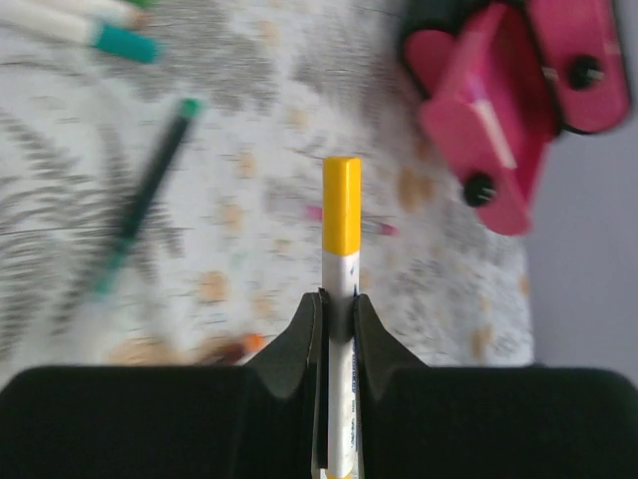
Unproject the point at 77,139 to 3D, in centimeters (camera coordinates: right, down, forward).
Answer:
(-10.6, -4.4, 19.6)

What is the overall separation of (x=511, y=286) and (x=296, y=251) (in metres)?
0.450

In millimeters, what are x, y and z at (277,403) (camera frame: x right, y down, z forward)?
(-4, 17, 43)

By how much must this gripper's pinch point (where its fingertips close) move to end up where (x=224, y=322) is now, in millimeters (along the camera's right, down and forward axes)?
(-60, 26, 94)

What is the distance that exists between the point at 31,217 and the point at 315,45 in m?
0.234

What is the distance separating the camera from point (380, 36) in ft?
1.325

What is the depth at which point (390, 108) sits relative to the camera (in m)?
0.405

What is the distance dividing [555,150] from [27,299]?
0.774 m

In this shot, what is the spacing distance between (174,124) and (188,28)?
59 millimetres

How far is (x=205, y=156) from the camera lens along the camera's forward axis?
245 millimetres

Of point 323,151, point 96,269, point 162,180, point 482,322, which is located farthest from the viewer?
point 482,322

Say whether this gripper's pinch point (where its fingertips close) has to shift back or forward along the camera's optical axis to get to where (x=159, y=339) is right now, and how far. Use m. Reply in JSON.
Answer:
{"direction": "forward", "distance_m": 0.064}

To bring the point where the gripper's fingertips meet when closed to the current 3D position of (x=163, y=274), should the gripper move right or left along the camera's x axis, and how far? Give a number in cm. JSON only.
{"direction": "left", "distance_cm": 8.5}

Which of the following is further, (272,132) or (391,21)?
(391,21)

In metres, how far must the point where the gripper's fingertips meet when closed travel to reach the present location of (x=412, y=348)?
0.266

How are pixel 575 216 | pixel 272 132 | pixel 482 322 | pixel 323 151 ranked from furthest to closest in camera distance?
1. pixel 575 216
2. pixel 482 322
3. pixel 323 151
4. pixel 272 132

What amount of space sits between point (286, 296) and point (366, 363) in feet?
0.654

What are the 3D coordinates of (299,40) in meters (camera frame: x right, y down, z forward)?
(-0.014, -0.145, 0.315)

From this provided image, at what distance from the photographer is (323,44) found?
1.104 feet

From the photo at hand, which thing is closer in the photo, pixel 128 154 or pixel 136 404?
pixel 136 404

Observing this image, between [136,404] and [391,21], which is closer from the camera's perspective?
[136,404]

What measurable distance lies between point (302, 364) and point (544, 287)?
2.498ft

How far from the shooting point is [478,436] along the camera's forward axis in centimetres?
3.0

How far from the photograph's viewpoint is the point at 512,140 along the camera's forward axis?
17.79 inches

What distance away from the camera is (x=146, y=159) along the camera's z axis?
218 mm

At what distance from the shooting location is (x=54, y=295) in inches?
7.17

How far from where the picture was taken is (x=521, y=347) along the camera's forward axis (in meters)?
0.629
